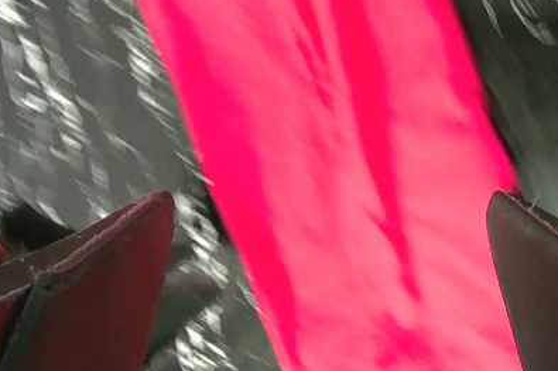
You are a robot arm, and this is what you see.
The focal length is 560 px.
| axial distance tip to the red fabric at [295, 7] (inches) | 7.8 |
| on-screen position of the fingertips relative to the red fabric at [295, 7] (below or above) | below |
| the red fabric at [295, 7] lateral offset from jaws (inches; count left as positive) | 0.8 |
